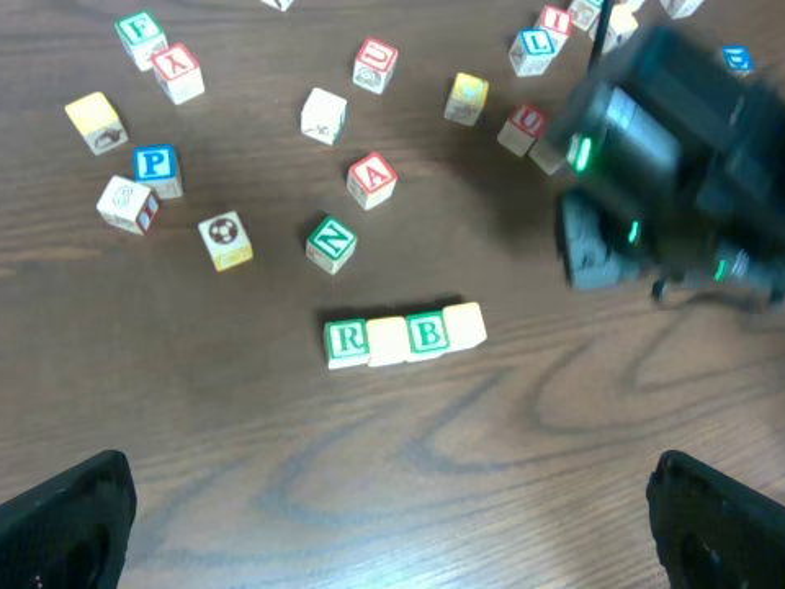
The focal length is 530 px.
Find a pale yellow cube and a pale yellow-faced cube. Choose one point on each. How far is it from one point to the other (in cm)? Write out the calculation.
Pale yellow cube: pixel (465, 319), depth ≈ 41.1 cm
Pale yellow-faced cube: pixel (388, 329), depth ≈ 39.5 cm
Difference across the image ≈ 6.0 cm
Depth difference = 41.1 − 39.5 = 1.6 cm
Straight-line distance = √(difference across the image² + depth difference²) = √(6.0² + 1.6²) = 6.2 cm
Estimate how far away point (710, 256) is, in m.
0.239
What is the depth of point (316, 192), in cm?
45.7
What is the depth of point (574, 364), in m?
0.448
